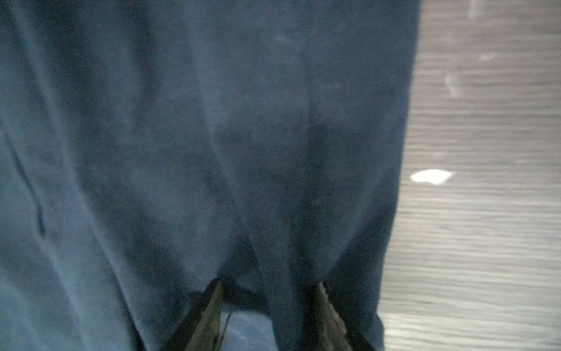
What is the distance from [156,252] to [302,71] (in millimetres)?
100

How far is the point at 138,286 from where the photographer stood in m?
0.10

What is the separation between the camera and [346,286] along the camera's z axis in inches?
3.60

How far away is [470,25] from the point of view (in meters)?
0.06

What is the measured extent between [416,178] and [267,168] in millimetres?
57

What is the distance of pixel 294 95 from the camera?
0.238 ft

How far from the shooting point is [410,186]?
0.08 m

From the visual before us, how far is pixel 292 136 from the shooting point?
0.08m

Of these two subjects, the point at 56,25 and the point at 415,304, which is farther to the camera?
the point at 415,304

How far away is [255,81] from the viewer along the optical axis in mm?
71

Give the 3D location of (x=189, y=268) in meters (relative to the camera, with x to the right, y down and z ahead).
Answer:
(-0.045, 0.043, 0.096)

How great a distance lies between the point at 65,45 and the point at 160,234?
7.5 cm

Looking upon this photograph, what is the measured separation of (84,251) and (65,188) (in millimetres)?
32

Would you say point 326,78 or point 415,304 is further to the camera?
point 415,304

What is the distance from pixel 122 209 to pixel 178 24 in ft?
0.24

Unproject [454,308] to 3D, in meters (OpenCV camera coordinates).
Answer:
(0.078, 0.056, 0.092)

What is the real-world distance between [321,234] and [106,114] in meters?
0.10

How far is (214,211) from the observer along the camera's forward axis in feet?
0.29

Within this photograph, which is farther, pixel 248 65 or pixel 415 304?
pixel 415 304

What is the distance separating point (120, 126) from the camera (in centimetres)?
7.6

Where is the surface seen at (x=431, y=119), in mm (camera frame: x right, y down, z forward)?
(53, -18, 72)
